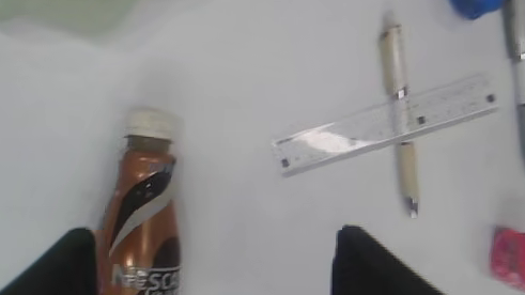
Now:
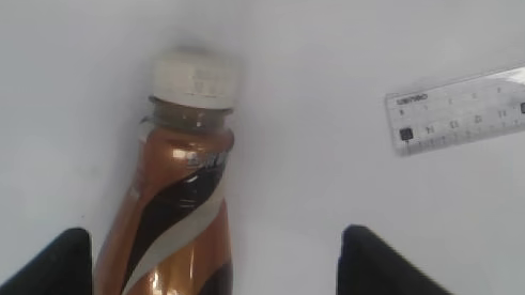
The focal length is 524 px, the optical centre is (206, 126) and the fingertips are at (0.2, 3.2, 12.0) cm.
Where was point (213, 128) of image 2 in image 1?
[162, 150]
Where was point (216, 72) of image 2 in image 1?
[162, 117]
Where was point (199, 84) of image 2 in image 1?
[152, 123]
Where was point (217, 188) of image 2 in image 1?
[167, 187]
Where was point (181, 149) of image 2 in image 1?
[144, 161]
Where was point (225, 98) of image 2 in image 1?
[168, 132]
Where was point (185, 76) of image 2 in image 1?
[144, 118]
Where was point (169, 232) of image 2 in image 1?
[139, 211]
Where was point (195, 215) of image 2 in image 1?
[154, 201]
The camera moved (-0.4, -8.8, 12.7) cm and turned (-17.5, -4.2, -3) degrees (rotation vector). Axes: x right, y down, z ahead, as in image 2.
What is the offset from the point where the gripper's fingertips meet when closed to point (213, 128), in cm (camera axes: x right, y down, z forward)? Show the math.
Match in image 1: (162, 150)
Lens distortion: small
With the camera's turn undone = (162, 150) rotated by (17.5, 4.2, 3) degrees = (203, -14)
Shift in y = -14 - 128 = -142 px
Pixels from centre = -14 - 126 = -140 px
Depth = (focal length × move down - pixels from centre × move ahead) / shift = (524 × (-8.8) - (-140) × 12.7) / (-142) = (-4611.2 - (-1778)) / (-142) = -2833.2 / (-142) = 20.0 cm
Right of the camera = (x - centre x) × depth / focal length = (213 - 206) × 20.0 / 524 = 0.3 cm
Down from the camera = (y - centre y) × depth / focal length = (128 - 126) × 20.0 / 524 = 0.1 cm
From the fingertips = (right, down, depth) - fingertips = (0.3, 0.1, 20.0) - (0.2, 3.2, 12.0) = (0.1, -3.1, 8.0) cm
Would the fingertips close on that exact spot? no
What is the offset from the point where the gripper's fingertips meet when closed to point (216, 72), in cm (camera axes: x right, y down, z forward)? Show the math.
Match in image 1: (162, 117)
Lens distortion: small
With the camera's turn undone = (162, 117) rotated by (17.5, 4.2, 3) degrees = (204, -50)
Shift in y = -50 - 72 = -122 px
Pixels from centre = -50 - 126 = -176 px
Depth = (focal length × move down - pixels from centre × move ahead) / shift = (524 × (-8.8) - (-176) × 12.7) / (-122) = (-4611.2 - (-2235.2)) / (-122) = -2376 / (-122) = 19.5 cm
Right of the camera = (x - centre x) × depth / focal length = (216 - 206) × 19.5 / 524 = 0.4 cm
Down from the camera = (y - centre y) × depth / focal length = (72 - 126) × 19.5 / 524 = -2.0 cm
From the fingertips = (right, down, depth) - fingertips = (0.4, -2.0, 19.5) - (0.2, 3.2, 12.0) = (0.2, -5.2, 7.5) cm
Would the fingertips close on that exact spot? no
